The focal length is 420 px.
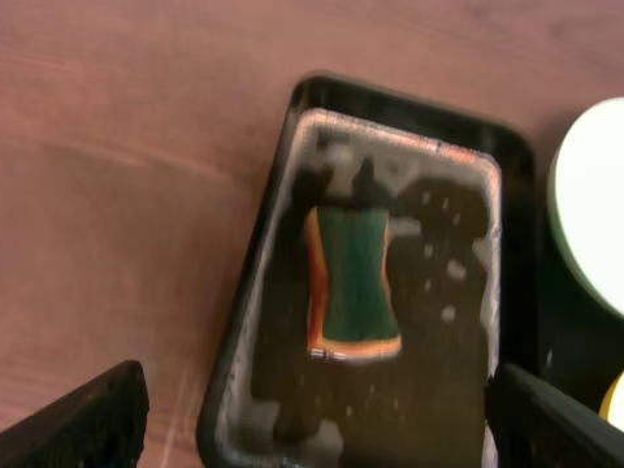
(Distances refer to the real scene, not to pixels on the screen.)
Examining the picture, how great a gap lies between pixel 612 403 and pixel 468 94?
0.270 meters

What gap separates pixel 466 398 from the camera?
27.0cm

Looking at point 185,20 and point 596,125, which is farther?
point 185,20

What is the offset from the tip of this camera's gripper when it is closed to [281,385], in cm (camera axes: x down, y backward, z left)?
(5.8, -16.0, 1.9)

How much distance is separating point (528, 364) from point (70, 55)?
40.3 centimetres

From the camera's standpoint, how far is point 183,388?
0.825 ft

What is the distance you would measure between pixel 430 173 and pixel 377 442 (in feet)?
0.656

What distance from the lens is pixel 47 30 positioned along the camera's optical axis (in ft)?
1.116

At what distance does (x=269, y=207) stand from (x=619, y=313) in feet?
0.836

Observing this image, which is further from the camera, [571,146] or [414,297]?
[571,146]

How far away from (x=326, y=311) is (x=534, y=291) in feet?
0.451

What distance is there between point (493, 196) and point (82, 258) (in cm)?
30.3

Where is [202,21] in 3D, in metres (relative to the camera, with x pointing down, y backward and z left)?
(-0.186, -0.369, 0.096)

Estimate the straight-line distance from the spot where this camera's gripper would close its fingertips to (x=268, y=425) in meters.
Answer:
0.171

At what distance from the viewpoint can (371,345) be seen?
0.251 metres

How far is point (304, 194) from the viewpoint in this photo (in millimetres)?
310

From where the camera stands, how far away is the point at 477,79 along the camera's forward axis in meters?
0.393

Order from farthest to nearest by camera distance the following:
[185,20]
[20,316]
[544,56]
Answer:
[544,56]
[185,20]
[20,316]

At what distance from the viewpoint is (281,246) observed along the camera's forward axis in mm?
292

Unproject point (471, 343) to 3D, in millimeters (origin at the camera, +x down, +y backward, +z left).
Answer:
(75, -285, -108)

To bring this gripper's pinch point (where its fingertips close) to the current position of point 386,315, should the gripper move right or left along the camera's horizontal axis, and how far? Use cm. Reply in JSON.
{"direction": "right", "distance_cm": 4.5}

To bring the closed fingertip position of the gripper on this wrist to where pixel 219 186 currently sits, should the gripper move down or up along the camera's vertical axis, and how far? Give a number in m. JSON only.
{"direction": "up", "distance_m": 0.068}

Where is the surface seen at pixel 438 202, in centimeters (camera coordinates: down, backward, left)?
(-2.5, -32.6, -9.8)

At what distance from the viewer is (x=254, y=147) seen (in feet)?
1.068

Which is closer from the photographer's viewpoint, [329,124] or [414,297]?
[414,297]

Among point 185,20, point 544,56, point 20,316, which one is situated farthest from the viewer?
point 544,56

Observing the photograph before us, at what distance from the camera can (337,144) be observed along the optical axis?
33.2 cm
